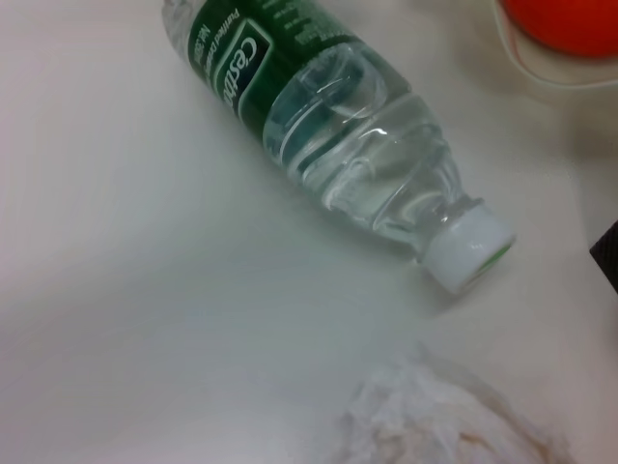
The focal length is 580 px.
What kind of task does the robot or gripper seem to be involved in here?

Possibly picking up or clearing tabletop items

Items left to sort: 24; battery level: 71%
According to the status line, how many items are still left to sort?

There are 24 items left to sort.

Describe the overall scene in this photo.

A clear plastic water bottle with a green label and a white cap lies on its side on a pale surface. A crumpled whitish item sits at the bottom edge, and part of something red with a pale rim shows in the top right corner. A small dark object pokes in at the right edge.

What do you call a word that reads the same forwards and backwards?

A palindrome

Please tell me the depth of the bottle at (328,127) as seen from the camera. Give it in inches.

Around 8.2 inches

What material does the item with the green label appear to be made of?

Clear plastic

